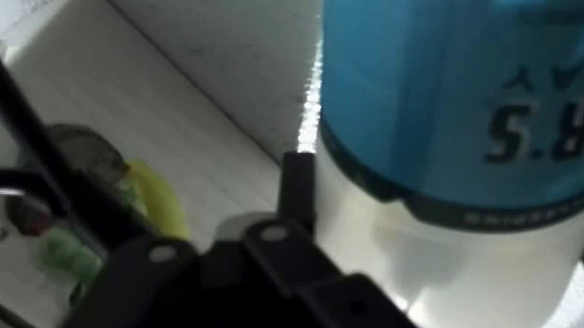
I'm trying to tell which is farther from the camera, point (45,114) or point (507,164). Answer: point (45,114)
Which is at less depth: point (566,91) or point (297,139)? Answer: point (566,91)
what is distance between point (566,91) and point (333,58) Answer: approx. 1.4 inches
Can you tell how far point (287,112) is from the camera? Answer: approx. 9.9 inches
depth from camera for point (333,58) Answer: approx. 4.5 inches
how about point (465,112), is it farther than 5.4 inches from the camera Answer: no
